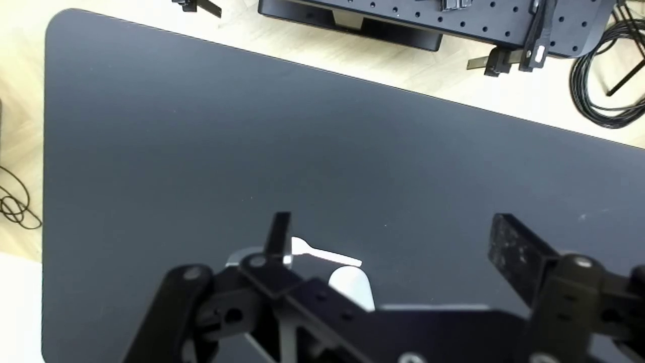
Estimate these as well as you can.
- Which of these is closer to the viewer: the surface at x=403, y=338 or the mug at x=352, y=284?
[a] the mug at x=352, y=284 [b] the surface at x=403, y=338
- [b]
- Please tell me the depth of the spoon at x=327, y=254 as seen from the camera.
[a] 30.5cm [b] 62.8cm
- [b]
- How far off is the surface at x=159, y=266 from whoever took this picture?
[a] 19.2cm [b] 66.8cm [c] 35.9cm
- [b]
